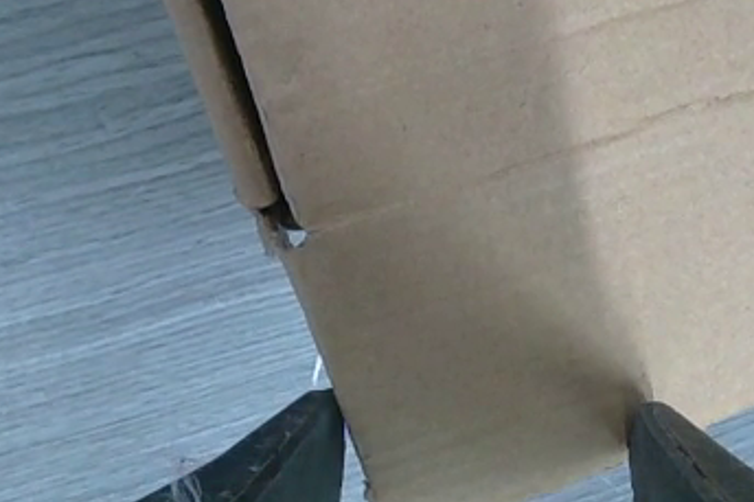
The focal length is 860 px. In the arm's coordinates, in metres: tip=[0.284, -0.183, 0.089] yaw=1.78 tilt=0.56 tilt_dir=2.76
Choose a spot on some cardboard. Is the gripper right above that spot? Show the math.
Cardboard: at (682, 90)
Going straight down, the gripper lands at: (478, 402)
Gap right in the image: about 0.030 m
Gap up in the image: about 0.053 m
Image right, in the arm's axes = (cos(yaw), sin(yaw)) = (cos(1.78), sin(1.78)) = (-0.208, 0.978)
Image up, in the arm's axes = (-sin(yaw), cos(yaw)) = (-0.978, -0.208)
Move = gap right * image right + gap up * image up = 0.030 * (-0.208, 0.978) + 0.053 * (-0.978, -0.208) = (-0.058, 0.018) m
Goal = tip + move = (0.284, -0.183) + (-0.058, 0.018) = (0.226, -0.165) m
Distance to move = sqrt((-0.058)^2 + 0.018^2) = 0.061 m
Lined up (within 0.02 m)? 0.061 >= 0.02, so no
